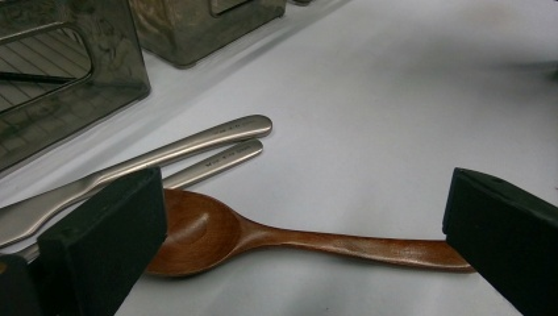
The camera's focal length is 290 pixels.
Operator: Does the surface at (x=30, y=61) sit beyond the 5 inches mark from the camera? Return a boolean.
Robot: true
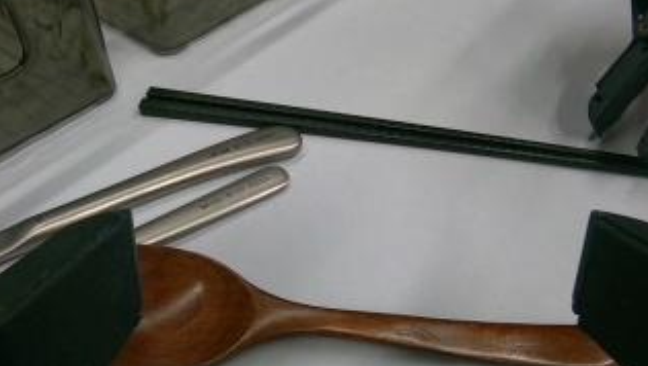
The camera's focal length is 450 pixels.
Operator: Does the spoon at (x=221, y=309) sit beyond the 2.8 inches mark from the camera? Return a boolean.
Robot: true
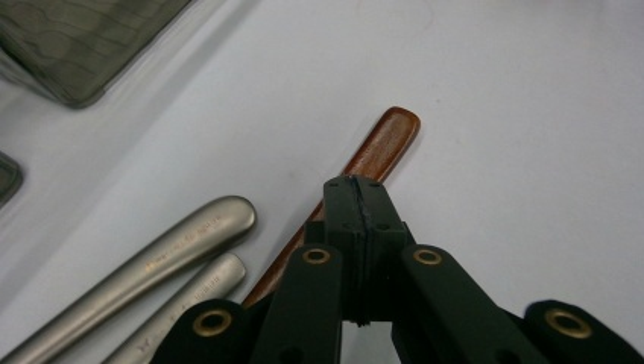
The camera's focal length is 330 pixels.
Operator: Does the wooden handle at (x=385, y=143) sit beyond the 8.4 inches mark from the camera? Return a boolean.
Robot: false
